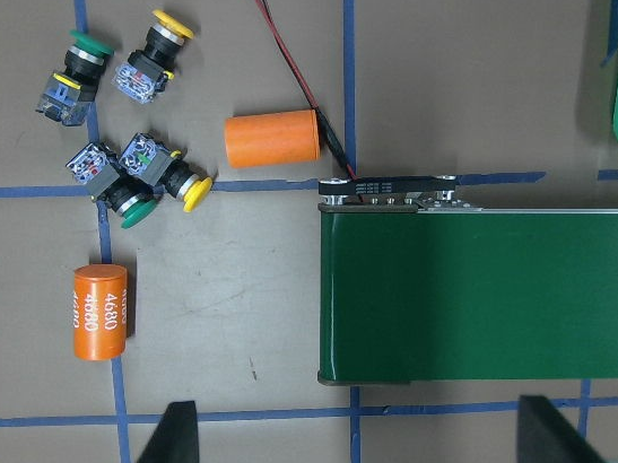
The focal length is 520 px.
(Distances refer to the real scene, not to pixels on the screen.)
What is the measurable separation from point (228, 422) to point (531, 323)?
315 mm

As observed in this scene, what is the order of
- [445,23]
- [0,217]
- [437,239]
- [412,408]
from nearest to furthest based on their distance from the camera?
1. [437,239]
2. [445,23]
3. [0,217]
4. [412,408]

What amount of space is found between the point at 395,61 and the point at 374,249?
6.98 inches

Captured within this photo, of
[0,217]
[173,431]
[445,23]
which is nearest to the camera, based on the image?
[173,431]

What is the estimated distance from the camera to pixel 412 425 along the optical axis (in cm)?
55.0

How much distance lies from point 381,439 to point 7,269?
16.34 inches

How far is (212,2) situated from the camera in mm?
467

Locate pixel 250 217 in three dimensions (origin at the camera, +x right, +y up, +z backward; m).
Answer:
(-0.057, 0.014, -0.508)

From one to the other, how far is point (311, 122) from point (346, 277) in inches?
5.39

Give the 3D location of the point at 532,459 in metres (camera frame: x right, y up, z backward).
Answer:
(0.057, -0.058, -0.135)

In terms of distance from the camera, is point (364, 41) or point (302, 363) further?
point (302, 363)

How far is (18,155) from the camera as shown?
0.494 m

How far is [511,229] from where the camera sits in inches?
17.20

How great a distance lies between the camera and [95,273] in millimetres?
486

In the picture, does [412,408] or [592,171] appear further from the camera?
[412,408]

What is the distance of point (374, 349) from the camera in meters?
0.453

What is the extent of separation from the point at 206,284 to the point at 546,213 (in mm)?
318

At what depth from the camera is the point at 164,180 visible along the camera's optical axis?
0.479 meters

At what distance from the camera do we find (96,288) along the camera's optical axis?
477 millimetres

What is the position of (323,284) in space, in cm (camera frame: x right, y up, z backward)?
(1.3, -4.5, -44.8)

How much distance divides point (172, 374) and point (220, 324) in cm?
7.4

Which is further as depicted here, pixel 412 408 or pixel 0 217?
pixel 412 408

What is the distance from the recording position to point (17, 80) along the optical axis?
0.480 meters
